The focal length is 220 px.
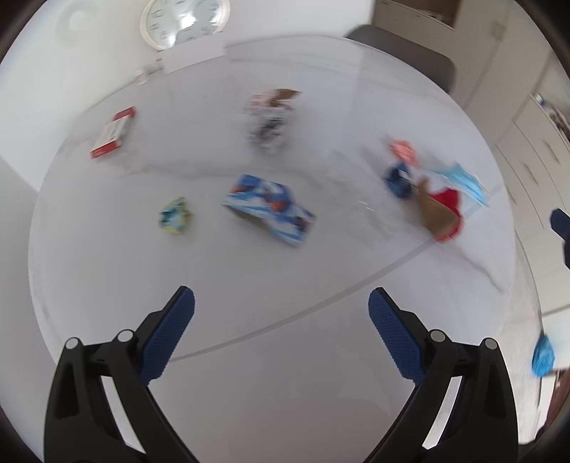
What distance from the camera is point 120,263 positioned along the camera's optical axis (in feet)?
0.805

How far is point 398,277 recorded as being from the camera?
9.29 inches

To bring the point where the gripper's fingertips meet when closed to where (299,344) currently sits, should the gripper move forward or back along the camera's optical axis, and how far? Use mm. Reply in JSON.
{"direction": "forward", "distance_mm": 80}

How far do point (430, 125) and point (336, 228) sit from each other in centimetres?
35.2

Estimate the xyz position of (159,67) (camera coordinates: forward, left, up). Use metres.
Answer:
(0.472, 0.382, 0.513)

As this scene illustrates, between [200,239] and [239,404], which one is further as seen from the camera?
[200,239]

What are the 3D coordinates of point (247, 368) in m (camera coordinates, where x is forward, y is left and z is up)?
(0.200, 0.036, -0.147)

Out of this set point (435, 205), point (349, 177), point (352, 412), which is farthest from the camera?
point (349, 177)

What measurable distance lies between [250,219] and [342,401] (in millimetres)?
242

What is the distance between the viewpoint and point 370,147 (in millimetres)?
317

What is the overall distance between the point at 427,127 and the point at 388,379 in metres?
0.461

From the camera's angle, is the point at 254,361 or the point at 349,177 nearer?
the point at 254,361

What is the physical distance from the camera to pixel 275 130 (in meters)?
0.276

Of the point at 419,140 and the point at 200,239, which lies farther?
the point at 419,140

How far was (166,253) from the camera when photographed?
0.251m

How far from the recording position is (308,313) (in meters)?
0.224

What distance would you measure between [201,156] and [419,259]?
1.134 feet

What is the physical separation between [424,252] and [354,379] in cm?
18.1

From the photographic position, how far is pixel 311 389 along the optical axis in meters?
0.190

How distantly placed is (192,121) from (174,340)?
386 mm

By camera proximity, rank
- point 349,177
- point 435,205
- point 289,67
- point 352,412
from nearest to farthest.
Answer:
point 352,412, point 435,205, point 349,177, point 289,67

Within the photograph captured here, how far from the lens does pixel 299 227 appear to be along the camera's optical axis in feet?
0.846

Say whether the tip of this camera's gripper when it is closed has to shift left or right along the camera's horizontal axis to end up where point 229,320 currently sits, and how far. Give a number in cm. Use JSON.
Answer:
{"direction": "left", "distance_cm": 5.5}

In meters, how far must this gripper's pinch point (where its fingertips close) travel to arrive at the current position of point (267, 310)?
0.109

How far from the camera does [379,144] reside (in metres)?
0.321

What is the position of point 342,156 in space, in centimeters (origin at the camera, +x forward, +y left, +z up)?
(30.8, -9.2, 11.1)

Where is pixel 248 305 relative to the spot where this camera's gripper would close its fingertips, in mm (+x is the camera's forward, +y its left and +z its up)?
(97, 35, -46)
